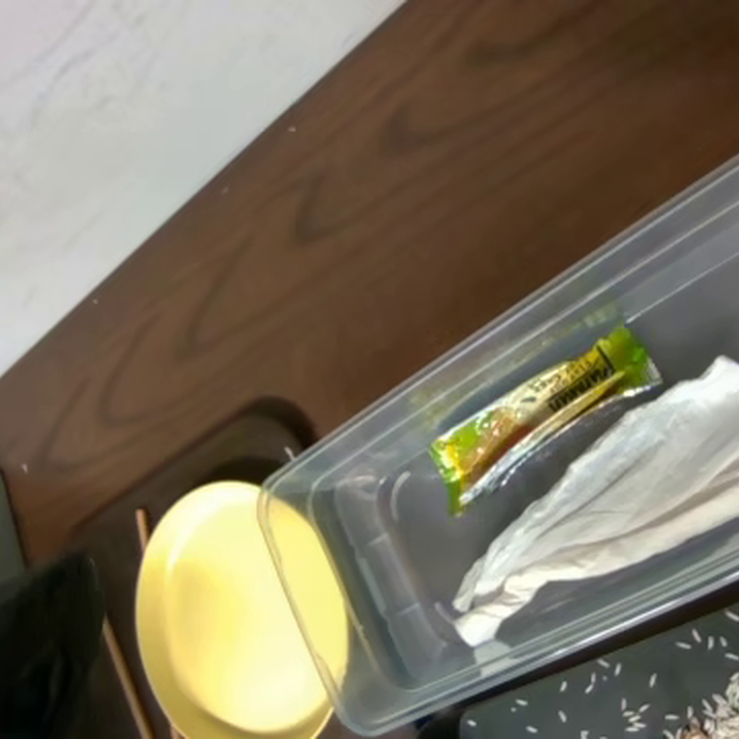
- measured fingertip distance to the yellow plate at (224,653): 17.2 inches
